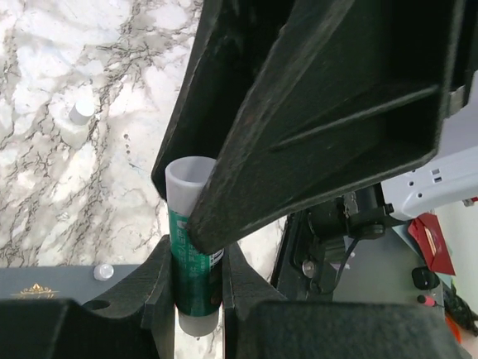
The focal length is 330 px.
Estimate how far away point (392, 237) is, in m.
0.756
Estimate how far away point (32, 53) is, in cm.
33.6
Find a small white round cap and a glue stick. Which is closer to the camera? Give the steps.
Small white round cap: pixel (82, 112), depth ≈ 33.1 cm
Glue stick: pixel (195, 273), depth ≈ 10.8 cm
Compare the depths: 10.8 < 33.1
Answer: glue stick
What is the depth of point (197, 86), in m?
0.109
